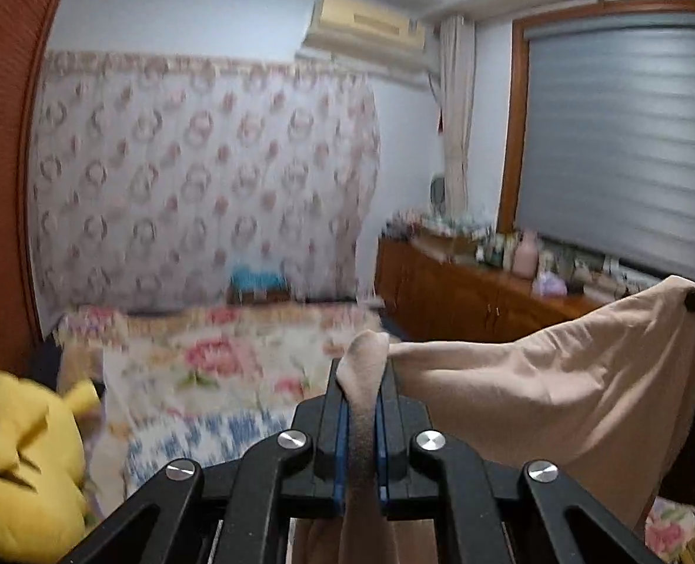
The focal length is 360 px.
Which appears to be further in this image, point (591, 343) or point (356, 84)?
point (356, 84)

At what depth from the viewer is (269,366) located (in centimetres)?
115.4

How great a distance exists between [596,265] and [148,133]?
2512 millimetres

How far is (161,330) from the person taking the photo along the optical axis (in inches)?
50.83

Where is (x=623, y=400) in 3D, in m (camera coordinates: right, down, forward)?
(0.139, 0.060, 0.138)

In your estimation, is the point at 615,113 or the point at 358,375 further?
the point at 615,113

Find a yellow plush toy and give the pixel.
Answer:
(25, 469)

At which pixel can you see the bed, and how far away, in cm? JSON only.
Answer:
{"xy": [207, 434], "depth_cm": 46.1}

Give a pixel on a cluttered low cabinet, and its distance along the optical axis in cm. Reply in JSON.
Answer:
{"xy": [490, 287], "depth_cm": 167.4}

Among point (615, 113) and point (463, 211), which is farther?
point (463, 211)

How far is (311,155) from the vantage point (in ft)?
6.974

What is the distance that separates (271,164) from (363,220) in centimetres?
71.2

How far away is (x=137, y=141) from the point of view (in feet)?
5.464

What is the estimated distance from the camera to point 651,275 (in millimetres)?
1262

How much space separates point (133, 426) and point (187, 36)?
1999mm

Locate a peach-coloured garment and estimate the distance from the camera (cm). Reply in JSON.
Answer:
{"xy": [537, 405], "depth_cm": 13.4}

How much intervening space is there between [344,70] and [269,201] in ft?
3.171

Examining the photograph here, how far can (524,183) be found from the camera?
1931 millimetres

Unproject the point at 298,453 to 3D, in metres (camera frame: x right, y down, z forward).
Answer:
(-0.011, 0.037, 0.072)

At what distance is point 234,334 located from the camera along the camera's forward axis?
134.3cm

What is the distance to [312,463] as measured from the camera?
7.4 centimetres
